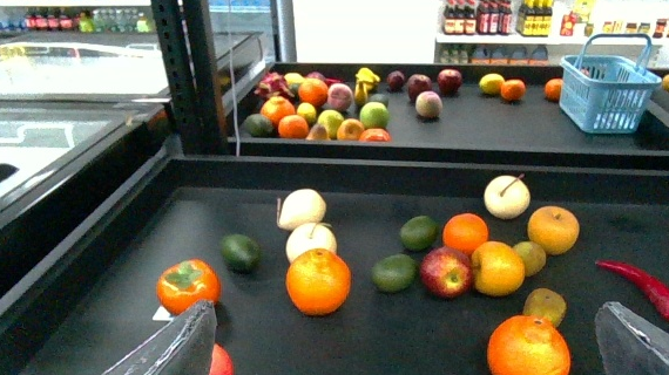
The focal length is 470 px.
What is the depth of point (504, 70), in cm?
169.2
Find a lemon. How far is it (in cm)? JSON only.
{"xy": [490, 84], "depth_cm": 158.9}
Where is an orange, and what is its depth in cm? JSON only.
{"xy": [526, 349], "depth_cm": 54.8}
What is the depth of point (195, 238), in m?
0.893
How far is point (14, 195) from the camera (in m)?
0.745
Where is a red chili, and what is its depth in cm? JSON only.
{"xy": [667, 302], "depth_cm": 69.0}
